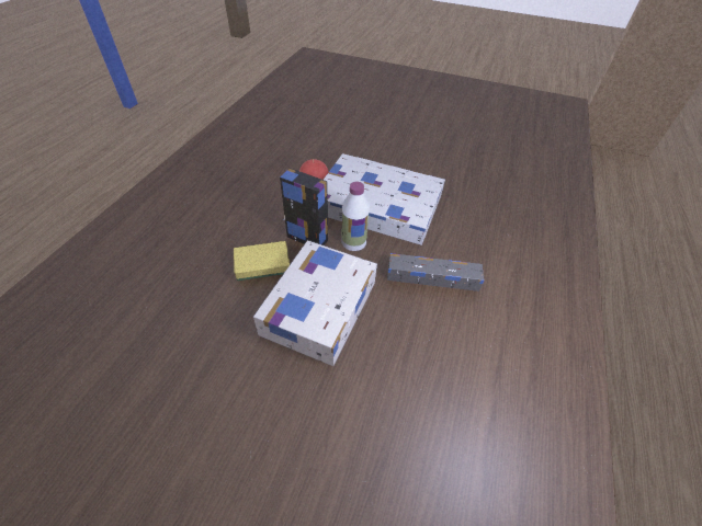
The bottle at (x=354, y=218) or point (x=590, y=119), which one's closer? The bottle at (x=354, y=218).
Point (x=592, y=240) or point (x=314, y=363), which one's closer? Point (x=314, y=363).
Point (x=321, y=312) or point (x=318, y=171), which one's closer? Point (x=321, y=312).
